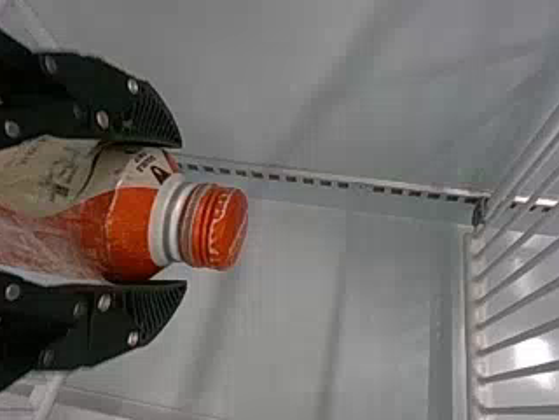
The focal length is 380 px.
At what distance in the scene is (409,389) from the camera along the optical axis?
0.26m

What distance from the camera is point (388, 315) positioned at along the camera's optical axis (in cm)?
28.3

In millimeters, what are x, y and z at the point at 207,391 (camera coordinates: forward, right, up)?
(274, -51, -129)

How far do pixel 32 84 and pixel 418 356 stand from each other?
27.2 centimetres

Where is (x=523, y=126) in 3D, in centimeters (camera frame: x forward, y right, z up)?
(21.2, 14.3, 4.9)

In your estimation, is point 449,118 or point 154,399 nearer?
point 449,118

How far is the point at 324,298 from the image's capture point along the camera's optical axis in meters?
0.29

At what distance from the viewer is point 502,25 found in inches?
6.43

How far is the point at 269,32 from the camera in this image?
7.69 inches

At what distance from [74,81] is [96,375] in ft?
0.78

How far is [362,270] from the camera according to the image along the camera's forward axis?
0.30 meters

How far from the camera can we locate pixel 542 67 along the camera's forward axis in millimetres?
176

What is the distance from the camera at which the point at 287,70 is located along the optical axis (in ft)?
0.71

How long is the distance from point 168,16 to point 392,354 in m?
0.26

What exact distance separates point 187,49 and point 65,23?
70 millimetres

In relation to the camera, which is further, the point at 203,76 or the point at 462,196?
the point at 462,196

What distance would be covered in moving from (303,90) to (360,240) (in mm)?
140

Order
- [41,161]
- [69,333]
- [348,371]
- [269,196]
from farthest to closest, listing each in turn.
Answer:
[269,196] > [348,371] > [41,161] > [69,333]

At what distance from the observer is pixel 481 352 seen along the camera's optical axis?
0.26 m

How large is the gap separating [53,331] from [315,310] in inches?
7.89

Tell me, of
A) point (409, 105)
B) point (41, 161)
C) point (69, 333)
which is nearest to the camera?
point (69, 333)

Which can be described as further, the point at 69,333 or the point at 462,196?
the point at 462,196

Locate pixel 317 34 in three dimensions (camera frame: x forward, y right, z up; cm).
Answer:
(19.0, 1.9, 8.9)
